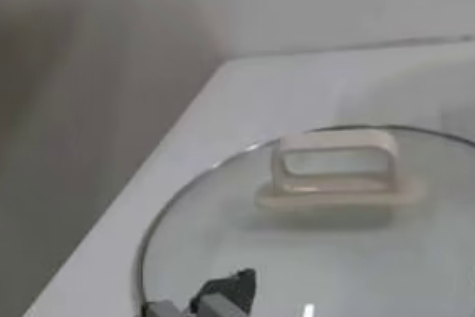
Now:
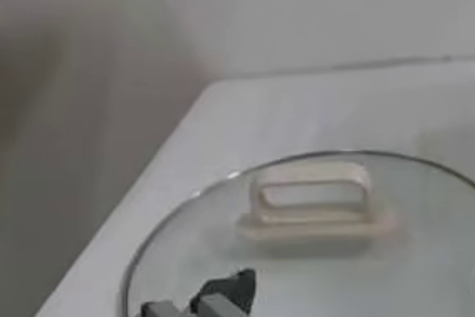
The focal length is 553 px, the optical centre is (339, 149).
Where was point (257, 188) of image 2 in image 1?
[279, 155]
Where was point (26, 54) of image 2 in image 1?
[38, 29]
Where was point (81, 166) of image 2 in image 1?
[93, 145]
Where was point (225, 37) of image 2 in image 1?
[241, 13]
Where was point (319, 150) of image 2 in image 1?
[338, 124]
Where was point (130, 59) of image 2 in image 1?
[143, 35]
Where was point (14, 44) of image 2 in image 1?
[27, 19]
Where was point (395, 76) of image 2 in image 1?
[415, 54]
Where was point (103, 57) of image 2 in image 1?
[116, 33]
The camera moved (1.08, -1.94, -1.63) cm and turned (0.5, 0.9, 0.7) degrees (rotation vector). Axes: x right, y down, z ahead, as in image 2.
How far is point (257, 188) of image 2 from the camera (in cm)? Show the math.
Match in image 1: (279, 155)
Lens distortion: small
Corrected for the turn = (279, 155) rotated by (-0.5, -0.9, -0.7) degrees = (270, 161)
Disparity in y = 161 − 188 = -27 px
Pixels from centre = 161 − 149 = 12 px
Depth = (focal length × move down − pixels from centre × move ahead) / disparity = (553 × (-1.94) − 12 × (-1.63)) / (-27) = (-1072.82 − (-19.56)) / (-27) = -1053.26 / (-27) = 39.0 cm
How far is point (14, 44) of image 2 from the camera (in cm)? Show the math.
Match in image 1: (27, 19)
Lens distortion: small
Corrected for the turn = (27, 19) rotated by (-0.5, -0.9, -0.7) degrees = (15, 27)
Disparity in y = 27 − 44 = -17 px
Pixels from centre = 27 − 149 = -122 px
Depth = (focal length × move down − pixels from centre × move ahead) / disparity = (553 × (-1.94) − (-122) × (-1.63)) / (-17) = (-1072.82 − 198.86) / (-17) = -1271.68 / (-17) = 74.8 cm
